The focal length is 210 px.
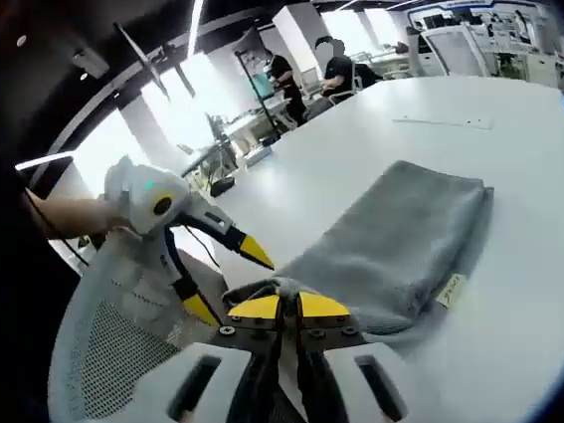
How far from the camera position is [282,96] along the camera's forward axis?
2.328 meters

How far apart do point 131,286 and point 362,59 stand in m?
3.594

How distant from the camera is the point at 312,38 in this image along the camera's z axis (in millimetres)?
3213

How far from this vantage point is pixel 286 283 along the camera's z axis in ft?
0.422

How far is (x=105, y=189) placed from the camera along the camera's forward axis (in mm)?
159

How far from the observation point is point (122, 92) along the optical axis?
2965 millimetres

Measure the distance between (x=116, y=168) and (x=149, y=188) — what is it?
0.154ft

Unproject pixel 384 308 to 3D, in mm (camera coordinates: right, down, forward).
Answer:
(99, 95, 172)

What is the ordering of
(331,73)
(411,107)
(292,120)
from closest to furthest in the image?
(411,107), (331,73), (292,120)

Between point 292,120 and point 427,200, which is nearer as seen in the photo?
point 427,200

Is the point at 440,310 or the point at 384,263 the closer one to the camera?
the point at 440,310

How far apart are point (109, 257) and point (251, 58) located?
83.29 inches

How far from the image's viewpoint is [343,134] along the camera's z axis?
56.8 cm

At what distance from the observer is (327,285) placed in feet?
0.757

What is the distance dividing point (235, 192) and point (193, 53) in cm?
465.4

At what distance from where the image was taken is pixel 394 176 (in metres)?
0.318

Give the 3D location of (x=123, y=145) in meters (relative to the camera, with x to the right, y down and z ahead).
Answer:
(-3.448, -1.373, 3.455)

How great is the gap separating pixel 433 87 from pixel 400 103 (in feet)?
0.749

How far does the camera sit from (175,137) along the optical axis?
12.761 feet

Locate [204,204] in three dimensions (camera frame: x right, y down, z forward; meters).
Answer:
(-0.094, -0.008, 0.244)

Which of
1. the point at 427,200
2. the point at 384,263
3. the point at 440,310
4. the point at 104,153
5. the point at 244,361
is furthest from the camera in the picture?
the point at 104,153

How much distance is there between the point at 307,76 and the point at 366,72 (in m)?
1.770

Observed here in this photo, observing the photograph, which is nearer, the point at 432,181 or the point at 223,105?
the point at 432,181
